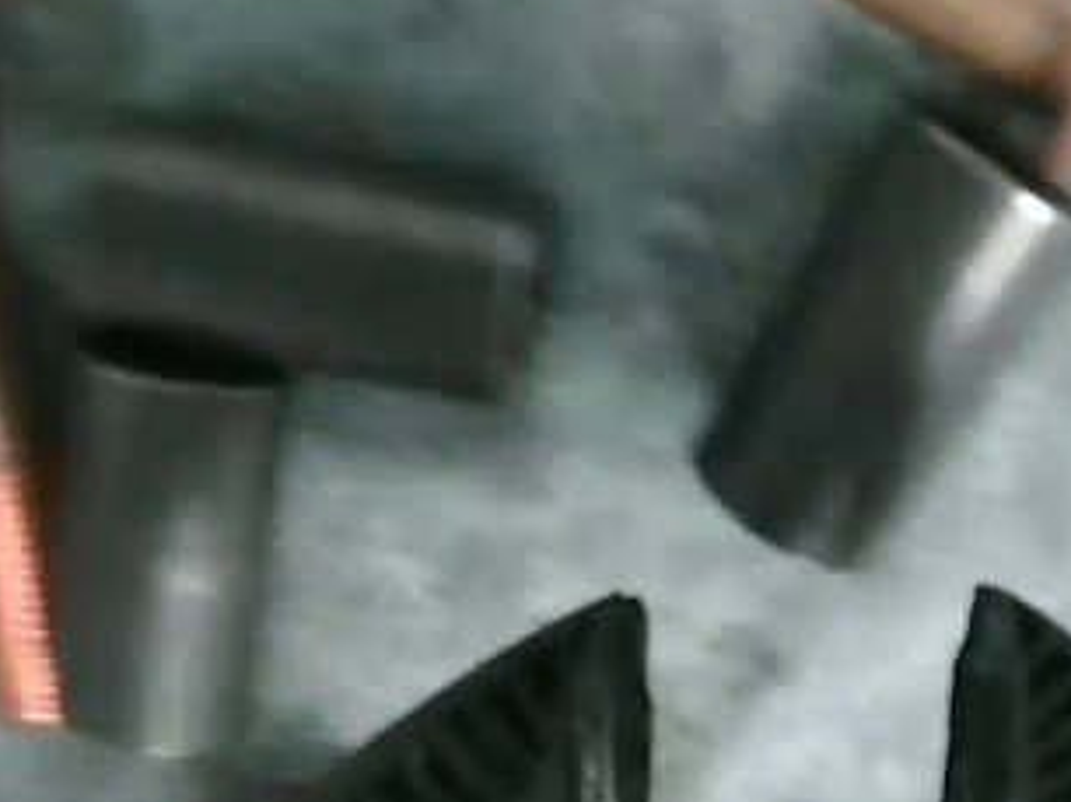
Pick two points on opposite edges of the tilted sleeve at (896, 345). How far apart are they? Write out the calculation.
True size ≈ 1.8 cm
Edge pixels: (791, 272), (980, 405)
Size in the image = sqrt((980 - 791)^2 + (405 - 272)^2) = 231 px
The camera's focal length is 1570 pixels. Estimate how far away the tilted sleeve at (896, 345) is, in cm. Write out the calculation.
Distance = focal length * true size / size in the image = 1570 * 1.8 / 231 = 12.2 cm
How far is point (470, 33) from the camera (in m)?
0.125
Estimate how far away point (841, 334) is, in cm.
11.7
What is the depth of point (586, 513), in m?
0.136
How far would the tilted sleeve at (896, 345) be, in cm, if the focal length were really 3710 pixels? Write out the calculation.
Distance = focal length * true size / size in the image = 3710 * 1.8 / 231 = 28.9 cm
